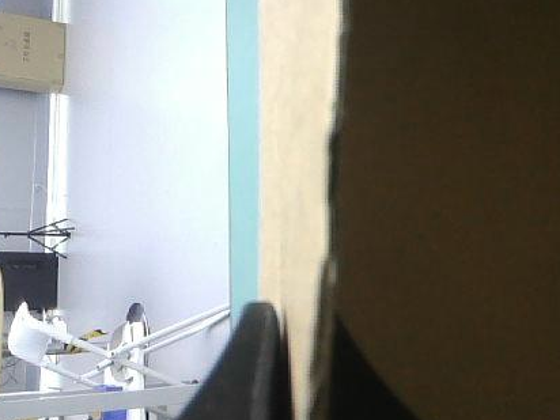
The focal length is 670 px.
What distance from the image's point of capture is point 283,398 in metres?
0.094

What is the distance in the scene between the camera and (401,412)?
8.2 cm

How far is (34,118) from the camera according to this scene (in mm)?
4336

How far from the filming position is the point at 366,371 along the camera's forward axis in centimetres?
9.2

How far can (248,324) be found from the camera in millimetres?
107

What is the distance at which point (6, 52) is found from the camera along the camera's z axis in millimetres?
4107

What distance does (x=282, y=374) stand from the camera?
0.095 metres

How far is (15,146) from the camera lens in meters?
4.256
